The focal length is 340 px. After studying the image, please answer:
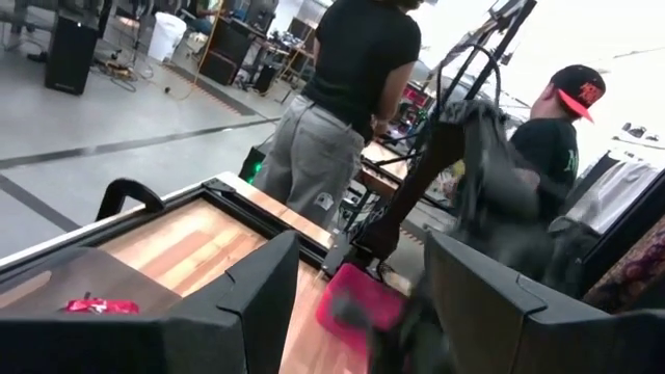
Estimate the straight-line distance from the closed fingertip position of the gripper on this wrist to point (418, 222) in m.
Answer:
3.883

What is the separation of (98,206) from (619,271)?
129.49 inches

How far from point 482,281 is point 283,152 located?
1.451 m

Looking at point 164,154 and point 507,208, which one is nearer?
point 507,208

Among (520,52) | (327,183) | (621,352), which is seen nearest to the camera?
(621,352)

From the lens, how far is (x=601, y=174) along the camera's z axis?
10.900ft

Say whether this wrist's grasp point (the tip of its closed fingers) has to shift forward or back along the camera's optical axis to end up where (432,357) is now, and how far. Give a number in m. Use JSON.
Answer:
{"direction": "forward", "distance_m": 0.168}

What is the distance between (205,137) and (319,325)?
3.136 meters

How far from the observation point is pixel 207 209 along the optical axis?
70.8 centimetres

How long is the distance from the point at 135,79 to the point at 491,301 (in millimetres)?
4561

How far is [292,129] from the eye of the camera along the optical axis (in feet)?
4.650

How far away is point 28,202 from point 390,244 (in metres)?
1.819

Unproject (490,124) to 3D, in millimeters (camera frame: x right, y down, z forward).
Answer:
(208, -88, 447)

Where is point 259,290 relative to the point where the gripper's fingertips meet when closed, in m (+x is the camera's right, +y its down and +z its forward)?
(-0.025, 0.001, -0.044)

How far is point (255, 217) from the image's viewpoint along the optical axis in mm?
753

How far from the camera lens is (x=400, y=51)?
4.002 ft

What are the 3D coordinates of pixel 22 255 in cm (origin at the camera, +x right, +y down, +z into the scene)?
(-38.0, 7.9, 40.6)

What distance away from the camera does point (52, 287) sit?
34.3cm

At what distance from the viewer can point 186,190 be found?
0.700m

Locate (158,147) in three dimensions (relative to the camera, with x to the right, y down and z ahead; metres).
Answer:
(-1.422, -0.346, 2.706)

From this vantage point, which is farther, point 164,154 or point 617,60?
point 617,60

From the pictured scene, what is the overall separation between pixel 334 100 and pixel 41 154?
181.6cm

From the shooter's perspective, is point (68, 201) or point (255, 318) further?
point (68, 201)

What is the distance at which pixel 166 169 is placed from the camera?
2.466 meters

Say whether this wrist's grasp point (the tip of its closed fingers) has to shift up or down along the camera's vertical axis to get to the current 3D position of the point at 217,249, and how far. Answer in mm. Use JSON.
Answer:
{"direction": "down", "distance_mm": 91}

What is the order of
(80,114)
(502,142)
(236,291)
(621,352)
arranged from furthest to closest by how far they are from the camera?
(80,114) > (502,142) > (236,291) > (621,352)

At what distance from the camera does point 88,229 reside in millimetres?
492
